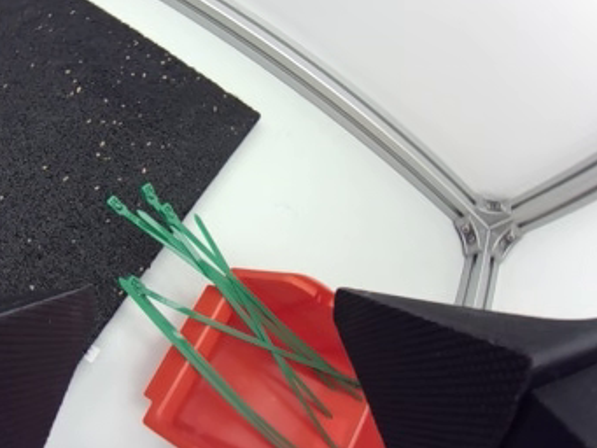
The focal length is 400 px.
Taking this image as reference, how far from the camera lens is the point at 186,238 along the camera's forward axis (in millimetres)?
285

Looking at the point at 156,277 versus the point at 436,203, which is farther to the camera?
the point at 436,203

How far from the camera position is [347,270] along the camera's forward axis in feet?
1.463

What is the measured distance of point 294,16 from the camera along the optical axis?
46.1cm

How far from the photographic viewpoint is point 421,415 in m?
0.078

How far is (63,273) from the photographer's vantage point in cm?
29.3

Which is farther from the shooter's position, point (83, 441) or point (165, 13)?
point (165, 13)

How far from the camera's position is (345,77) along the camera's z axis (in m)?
0.501

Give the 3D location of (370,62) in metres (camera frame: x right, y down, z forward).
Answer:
(0.098, -0.202, 0.473)

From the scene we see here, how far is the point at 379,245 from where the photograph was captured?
48.0 cm

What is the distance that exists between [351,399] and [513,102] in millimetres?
388

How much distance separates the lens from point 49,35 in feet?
1.140

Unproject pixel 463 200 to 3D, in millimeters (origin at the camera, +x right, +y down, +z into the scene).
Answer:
(237, -29, 537)

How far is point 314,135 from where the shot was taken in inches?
19.21

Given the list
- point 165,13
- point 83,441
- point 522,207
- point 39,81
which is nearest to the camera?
point 83,441

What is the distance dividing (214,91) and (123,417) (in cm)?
34.9

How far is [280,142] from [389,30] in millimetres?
191

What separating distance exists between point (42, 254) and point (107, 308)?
2.92 inches

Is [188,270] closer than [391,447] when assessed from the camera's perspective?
No

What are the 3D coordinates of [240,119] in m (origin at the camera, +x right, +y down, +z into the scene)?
(-0.062, -0.115, 0.426)

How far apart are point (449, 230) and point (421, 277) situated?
0.334ft

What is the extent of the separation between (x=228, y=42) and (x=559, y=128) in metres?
0.445

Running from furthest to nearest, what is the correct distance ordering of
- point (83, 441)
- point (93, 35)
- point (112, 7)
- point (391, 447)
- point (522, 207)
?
point (522, 207)
point (112, 7)
point (93, 35)
point (83, 441)
point (391, 447)
